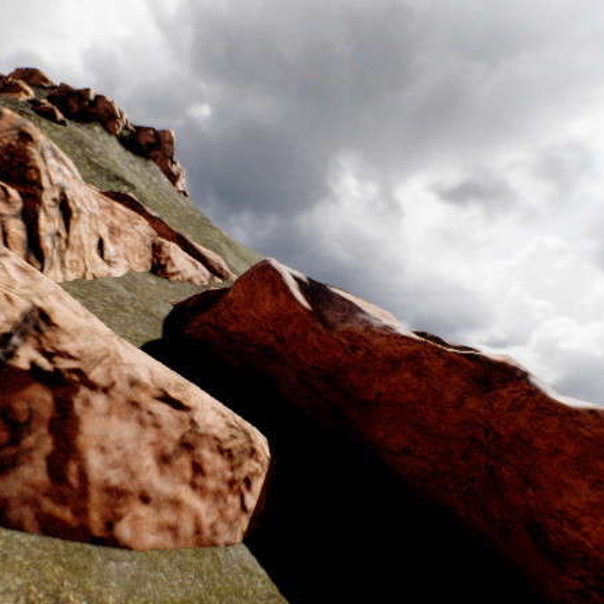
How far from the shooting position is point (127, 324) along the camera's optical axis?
18.9m

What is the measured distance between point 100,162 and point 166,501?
5380 cm

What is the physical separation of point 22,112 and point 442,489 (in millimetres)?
60040

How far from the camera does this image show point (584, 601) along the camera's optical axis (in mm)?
14672

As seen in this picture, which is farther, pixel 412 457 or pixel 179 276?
pixel 179 276

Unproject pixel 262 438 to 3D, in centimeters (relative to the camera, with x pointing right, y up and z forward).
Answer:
(-123, -413, 1278)

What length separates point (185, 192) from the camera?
7284 cm

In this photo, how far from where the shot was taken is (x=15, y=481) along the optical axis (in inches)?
296

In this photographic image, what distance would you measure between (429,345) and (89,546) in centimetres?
1277

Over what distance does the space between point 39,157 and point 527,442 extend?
22.9m

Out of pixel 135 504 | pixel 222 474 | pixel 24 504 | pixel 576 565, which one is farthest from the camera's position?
pixel 576 565

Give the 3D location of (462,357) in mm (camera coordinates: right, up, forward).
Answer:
(5651, -2027, 16156)

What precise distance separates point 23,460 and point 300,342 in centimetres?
1271

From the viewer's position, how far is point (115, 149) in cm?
6320

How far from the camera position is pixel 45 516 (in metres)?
7.62

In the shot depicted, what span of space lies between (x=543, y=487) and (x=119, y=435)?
532 inches

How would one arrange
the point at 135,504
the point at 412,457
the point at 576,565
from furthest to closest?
the point at 412,457
the point at 576,565
the point at 135,504

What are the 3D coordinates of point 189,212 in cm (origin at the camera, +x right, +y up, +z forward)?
(-1697, 1319, 6361)

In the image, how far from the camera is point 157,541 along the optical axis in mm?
8778

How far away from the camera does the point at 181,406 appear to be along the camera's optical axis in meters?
10.8

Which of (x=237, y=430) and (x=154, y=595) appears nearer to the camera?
(x=154, y=595)

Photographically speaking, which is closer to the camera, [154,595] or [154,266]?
[154,595]

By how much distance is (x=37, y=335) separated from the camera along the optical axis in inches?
347
